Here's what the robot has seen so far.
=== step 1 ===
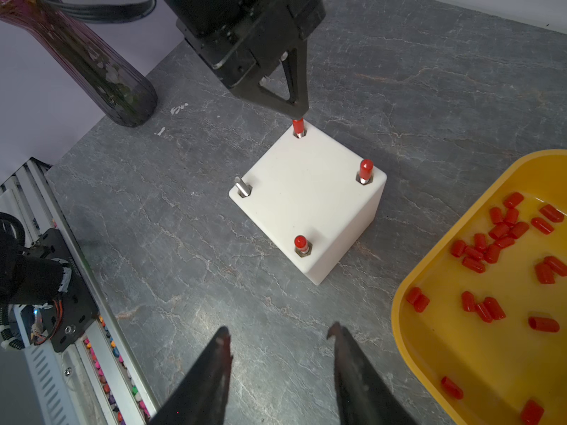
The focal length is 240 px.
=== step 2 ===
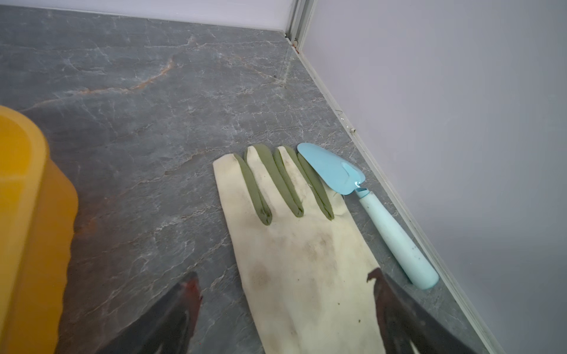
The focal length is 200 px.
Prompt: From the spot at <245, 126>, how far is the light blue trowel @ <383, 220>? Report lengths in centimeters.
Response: 19.5 centimeters.

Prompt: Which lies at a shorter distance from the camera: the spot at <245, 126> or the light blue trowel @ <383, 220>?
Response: The light blue trowel @ <383, 220>.

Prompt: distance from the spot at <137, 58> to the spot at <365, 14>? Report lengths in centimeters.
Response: 34.7 centimeters.

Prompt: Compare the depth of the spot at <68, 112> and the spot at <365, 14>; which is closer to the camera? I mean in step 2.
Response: The spot at <68, 112>.

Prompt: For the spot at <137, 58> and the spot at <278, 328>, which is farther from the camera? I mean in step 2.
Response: The spot at <137, 58>.

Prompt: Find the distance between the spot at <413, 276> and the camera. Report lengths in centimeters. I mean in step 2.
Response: 20.4 centimeters.

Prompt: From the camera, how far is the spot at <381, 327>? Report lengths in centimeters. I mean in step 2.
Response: 8.9 centimeters.

